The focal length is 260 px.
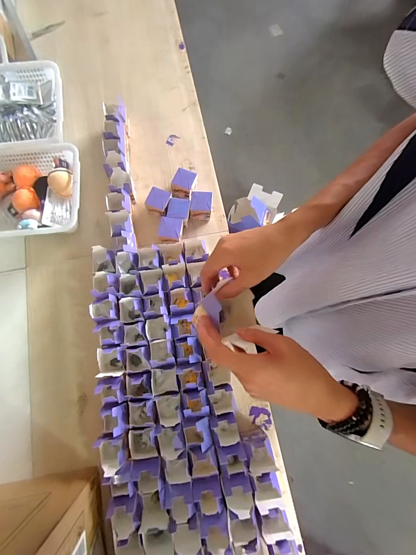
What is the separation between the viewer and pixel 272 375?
28.0 cm

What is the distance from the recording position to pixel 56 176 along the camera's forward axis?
26.16 inches

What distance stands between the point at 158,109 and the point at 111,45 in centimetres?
33.5

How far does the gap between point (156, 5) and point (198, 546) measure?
1673 mm

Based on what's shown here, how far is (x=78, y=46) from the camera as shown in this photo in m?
0.86

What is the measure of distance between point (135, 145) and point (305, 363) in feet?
2.68

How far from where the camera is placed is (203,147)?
32.96 inches

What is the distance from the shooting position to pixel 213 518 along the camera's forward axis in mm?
547

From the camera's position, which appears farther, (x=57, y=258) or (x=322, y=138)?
(x=322, y=138)

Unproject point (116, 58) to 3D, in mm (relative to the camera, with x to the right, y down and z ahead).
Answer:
(-337, -796, 916)

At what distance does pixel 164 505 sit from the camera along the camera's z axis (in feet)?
1.77

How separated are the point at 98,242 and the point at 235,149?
144.4cm

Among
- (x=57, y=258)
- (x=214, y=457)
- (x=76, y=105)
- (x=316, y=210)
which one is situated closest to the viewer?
(x=316, y=210)

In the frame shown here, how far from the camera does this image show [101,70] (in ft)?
2.85

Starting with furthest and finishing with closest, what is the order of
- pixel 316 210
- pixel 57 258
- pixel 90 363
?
1. pixel 57 258
2. pixel 90 363
3. pixel 316 210

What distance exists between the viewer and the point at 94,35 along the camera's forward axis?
0.90 metres

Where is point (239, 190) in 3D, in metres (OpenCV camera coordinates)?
(0.198, -0.598, 1.825)

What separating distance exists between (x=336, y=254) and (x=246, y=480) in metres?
0.51

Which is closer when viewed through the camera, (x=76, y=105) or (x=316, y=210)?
(x=316, y=210)

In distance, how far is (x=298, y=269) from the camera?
47.2 cm

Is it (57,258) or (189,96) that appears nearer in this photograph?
(57,258)

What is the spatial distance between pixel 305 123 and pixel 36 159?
1883mm

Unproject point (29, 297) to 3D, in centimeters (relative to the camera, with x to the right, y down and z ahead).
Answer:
(-50.6, 5.6, 68.3)
